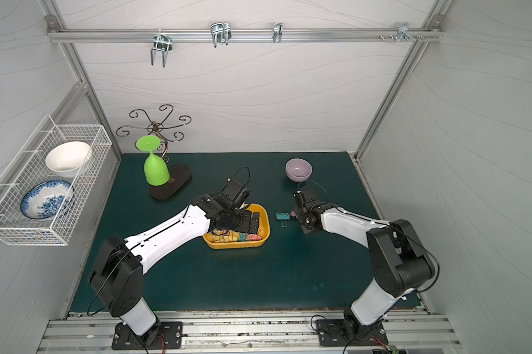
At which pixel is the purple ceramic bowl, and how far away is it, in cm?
(298, 169), 114.7 cm
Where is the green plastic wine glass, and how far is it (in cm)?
(157, 173), 87.0 cm
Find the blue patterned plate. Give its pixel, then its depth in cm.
(43, 199), 65.9 cm
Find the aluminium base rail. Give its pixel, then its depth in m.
(180, 331), 0.749 m
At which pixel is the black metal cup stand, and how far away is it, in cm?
(179, 175), 113.9 cm
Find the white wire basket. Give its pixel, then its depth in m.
(46, 190), 0.658 m
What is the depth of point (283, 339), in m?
0.75
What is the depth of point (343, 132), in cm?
118.0
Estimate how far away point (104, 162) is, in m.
0.77
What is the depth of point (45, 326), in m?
0.76
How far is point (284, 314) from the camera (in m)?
0.81
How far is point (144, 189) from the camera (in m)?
1.09
